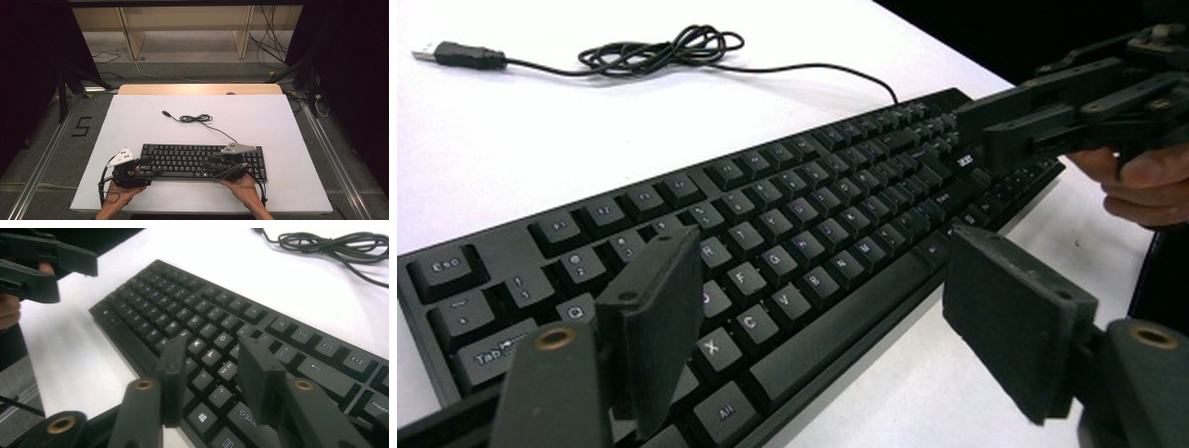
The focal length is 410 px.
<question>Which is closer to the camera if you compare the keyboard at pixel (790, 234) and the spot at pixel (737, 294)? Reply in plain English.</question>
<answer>The spot at pixel (737, 294) is closer to the camera.</answer>
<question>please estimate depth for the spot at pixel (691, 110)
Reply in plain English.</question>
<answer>It's 0.283 meters away.</answer>
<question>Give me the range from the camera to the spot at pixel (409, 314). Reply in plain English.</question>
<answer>0.132 meters from the camera.</answer>
